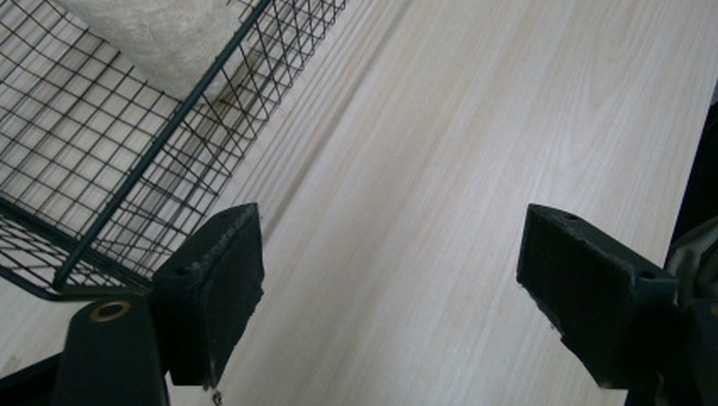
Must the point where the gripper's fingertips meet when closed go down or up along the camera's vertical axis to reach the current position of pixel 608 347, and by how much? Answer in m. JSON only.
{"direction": "down", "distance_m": 0.020}

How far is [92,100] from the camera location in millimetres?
216

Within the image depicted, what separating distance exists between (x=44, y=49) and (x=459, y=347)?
0.980 feet

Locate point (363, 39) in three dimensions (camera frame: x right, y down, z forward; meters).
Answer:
(0.003, -0.106, 0.236)

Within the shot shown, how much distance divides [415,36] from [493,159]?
0.10 m

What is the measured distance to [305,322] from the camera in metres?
0.19

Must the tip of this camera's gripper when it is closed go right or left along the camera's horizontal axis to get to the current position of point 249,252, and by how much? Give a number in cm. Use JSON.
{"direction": "left", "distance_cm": 3.6}

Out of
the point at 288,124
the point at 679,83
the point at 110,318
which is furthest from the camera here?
the point at 679,83

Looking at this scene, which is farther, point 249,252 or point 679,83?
point 679,83

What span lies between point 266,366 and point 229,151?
120mm

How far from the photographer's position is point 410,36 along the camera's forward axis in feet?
0.78

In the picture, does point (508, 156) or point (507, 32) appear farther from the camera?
point (507, 32)

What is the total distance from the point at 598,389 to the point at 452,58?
8.23 inches

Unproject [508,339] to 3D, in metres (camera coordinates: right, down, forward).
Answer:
(0.081, 0.073, 0.197)

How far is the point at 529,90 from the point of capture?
0.772 ft

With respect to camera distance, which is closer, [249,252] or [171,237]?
[249,252]

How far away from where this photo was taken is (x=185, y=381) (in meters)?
0.07

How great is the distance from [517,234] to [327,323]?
118 millimetres

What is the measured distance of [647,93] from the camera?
0.24 metres

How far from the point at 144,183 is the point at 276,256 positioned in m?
0.09

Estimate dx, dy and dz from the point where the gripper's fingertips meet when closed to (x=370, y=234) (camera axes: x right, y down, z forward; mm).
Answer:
(-4, 10, 93)

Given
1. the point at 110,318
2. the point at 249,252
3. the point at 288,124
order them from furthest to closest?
1. the point at 288,124
2. the point at 249,252
3. the point at 110,318

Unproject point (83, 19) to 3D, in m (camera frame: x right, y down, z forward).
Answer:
(-0.113, -0.076, 0.150)

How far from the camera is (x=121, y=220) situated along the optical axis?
20.0cm

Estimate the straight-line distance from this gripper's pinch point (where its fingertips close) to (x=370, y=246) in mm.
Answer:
93

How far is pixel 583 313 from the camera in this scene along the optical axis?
0.07 metres

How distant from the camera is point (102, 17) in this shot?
5.77 inches
